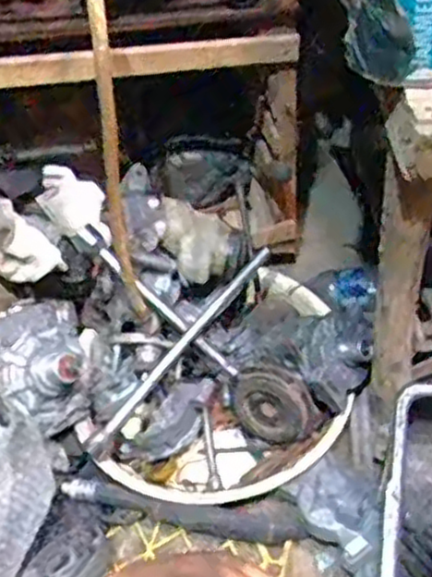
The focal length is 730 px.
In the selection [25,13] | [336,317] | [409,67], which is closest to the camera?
[409,67]

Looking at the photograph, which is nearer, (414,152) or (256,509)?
(414,152)

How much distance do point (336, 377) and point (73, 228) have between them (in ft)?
1.24

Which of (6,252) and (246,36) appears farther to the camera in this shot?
(6,252)

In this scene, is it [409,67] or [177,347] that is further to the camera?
[177,347]

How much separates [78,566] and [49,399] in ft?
0.63

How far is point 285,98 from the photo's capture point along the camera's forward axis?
904 mm

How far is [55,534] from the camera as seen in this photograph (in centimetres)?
88.5

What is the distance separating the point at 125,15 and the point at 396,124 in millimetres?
330

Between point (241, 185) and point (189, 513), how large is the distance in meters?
0.48

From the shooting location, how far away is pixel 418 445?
80.8cm

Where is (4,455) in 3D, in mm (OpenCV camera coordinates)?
(-225, 179, 812)

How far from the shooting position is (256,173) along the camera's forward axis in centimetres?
110.1

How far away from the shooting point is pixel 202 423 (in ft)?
3.15

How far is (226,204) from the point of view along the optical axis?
3.576ft

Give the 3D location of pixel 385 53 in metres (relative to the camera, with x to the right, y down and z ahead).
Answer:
(0.137, -0.189, 0.581)

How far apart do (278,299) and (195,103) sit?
0.994 ft

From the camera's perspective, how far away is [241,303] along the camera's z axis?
1031mm

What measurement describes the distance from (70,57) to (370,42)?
0.36 metres

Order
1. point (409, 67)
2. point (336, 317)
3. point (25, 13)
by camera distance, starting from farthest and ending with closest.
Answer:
point (336, 317) → point (25, 13) → point (409, 67)

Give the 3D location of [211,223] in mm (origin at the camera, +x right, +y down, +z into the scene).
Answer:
(-4, -88, 990)

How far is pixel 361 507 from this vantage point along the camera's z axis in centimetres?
80.7

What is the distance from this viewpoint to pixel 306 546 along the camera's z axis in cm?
86.2
